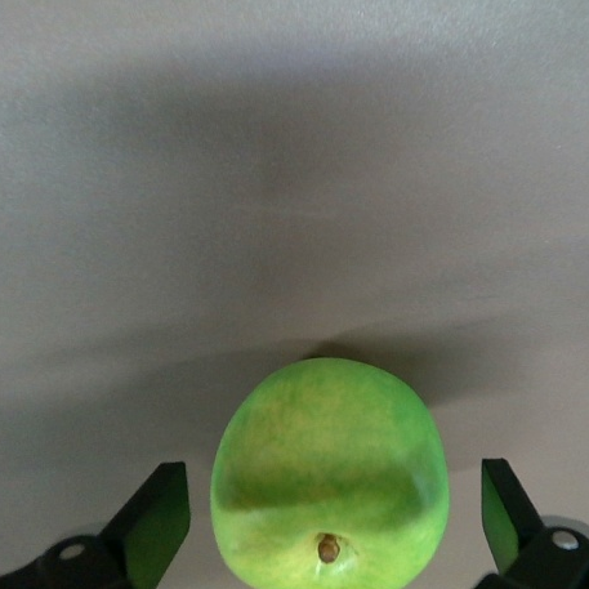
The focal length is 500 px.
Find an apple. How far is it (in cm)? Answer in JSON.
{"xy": [329, 489], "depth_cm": 14.6}
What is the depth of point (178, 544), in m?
0.142
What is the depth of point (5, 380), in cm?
20.0
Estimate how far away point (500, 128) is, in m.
0.165
